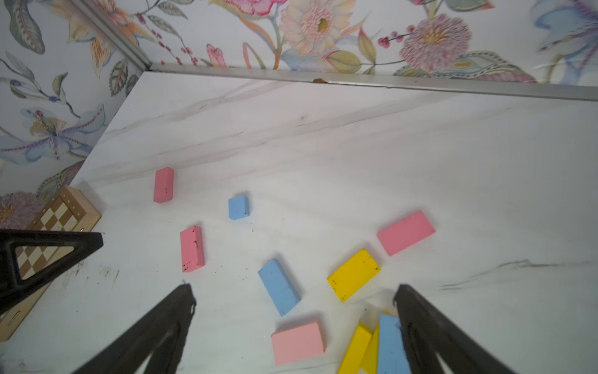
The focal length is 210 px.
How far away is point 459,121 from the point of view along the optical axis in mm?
305

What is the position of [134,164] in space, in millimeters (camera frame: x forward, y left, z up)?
(448, 337, 29)

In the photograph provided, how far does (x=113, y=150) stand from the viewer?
48.3 centimetres

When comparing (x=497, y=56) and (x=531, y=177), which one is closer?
(x=531, y=177)

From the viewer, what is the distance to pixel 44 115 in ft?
1.519

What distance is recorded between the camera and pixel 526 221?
0.798 ft

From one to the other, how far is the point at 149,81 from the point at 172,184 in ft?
1.067

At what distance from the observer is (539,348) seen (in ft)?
0.674

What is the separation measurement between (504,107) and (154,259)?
579 millimetres

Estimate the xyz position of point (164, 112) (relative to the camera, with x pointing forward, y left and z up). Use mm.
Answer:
(486, 296, 146)

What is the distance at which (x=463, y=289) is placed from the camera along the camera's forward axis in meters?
0.236

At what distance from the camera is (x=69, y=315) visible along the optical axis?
1.164ft

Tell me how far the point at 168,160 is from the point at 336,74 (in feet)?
1.236

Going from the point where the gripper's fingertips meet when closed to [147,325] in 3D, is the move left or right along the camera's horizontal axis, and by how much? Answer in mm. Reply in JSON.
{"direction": "left", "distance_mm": 49}

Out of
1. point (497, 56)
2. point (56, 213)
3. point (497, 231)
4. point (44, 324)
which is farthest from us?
point (56, 213)

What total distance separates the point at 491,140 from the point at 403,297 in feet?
1.024

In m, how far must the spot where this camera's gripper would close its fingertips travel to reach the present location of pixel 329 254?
0.201

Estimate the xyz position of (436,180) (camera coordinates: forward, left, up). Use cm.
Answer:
(28.4, -19.7, -0.2)

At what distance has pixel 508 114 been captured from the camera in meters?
0.291

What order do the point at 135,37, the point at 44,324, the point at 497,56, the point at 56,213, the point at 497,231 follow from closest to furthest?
1. the point at 497,231
2. the point at 497,56
3. the point at 44,324
4. the point at 56,213
5. the point at 135,37

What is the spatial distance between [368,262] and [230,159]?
27.8cm

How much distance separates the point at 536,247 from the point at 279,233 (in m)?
0.302

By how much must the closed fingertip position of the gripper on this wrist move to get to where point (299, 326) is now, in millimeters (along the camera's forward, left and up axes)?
(156, -9, -114)

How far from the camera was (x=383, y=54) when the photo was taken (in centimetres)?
36.9

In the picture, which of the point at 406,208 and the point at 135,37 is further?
the point at 135,37

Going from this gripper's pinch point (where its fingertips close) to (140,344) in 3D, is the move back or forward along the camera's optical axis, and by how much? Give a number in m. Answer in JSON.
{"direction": "back", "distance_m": 0.030}
